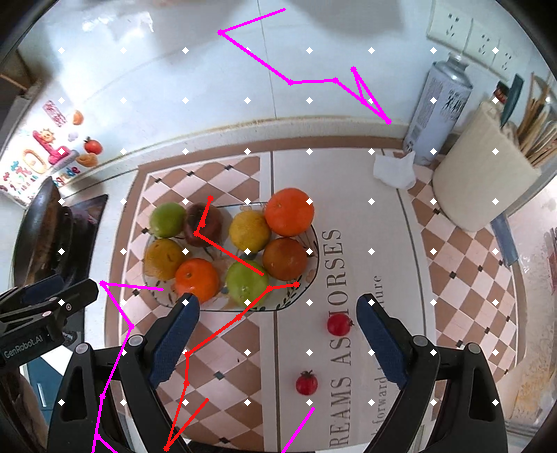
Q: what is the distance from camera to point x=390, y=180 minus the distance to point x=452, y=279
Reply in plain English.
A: The depth of point x=390, y=180 exceeds that of point x=452, y=279 by 2.9 inches.
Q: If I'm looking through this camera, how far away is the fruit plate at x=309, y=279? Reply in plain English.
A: The depth of the fruit plate at x=309, y=279 is 10.7 inches.
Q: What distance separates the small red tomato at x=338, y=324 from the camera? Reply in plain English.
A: The small red tomato at x=338, y=324 is at a depth of 9.9 inches.
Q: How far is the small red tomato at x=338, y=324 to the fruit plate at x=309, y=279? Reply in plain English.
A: The small red tomato at x=338, y=324 and the fruit plate at x=309, y=279 are 2.8 inches apart.
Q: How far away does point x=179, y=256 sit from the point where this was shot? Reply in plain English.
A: Point x=179, y=256 appears at a camera distance of 11.2 inches.
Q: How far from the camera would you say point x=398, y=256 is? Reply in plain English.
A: Along the camera's viewing axis, point x=398, y=256 is 11.7 inches out.
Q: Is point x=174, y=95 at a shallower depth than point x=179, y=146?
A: yes
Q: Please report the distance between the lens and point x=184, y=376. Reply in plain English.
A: Point x=184, y=376 lies at roughly 10.1 inches from the camera.
